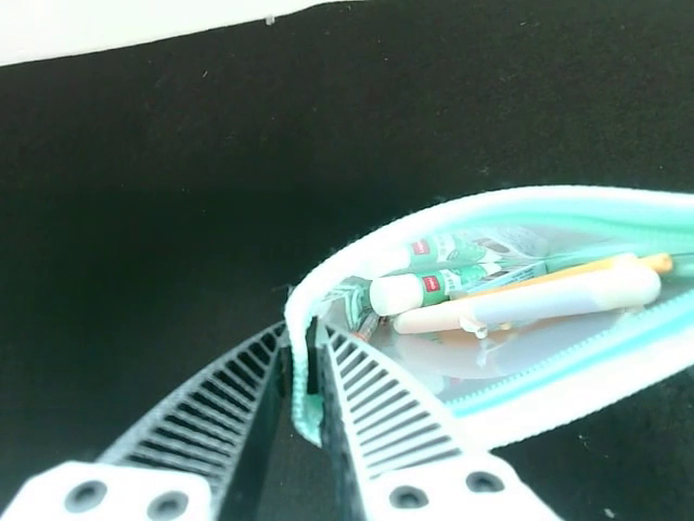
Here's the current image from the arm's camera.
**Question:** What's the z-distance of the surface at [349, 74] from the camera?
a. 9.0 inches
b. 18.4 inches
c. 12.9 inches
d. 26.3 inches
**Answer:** c

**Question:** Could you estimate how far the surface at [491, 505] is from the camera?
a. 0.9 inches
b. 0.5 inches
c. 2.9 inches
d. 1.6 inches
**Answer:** c

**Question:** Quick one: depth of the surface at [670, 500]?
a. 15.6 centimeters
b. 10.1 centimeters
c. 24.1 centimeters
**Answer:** c

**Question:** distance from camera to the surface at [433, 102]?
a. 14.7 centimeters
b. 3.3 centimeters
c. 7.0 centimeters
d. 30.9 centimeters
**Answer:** d

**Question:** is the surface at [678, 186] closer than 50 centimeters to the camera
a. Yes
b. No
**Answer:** a

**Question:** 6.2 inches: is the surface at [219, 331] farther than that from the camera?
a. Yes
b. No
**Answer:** a

